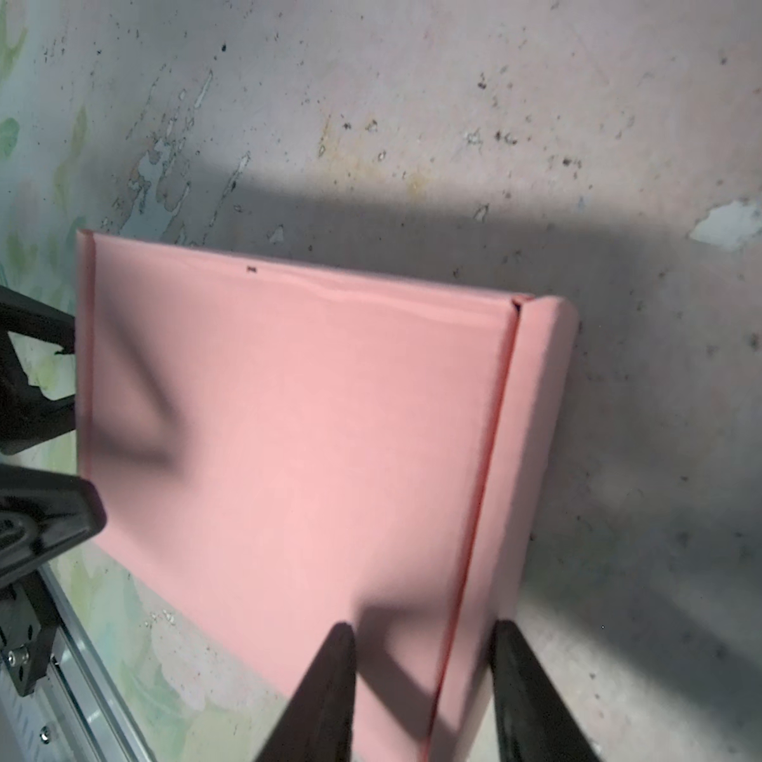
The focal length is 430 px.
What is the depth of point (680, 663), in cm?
10.4
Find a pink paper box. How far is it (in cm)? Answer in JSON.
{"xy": [319, 416], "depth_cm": 9.9}
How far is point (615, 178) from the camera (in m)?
0.109
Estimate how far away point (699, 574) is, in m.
0.102
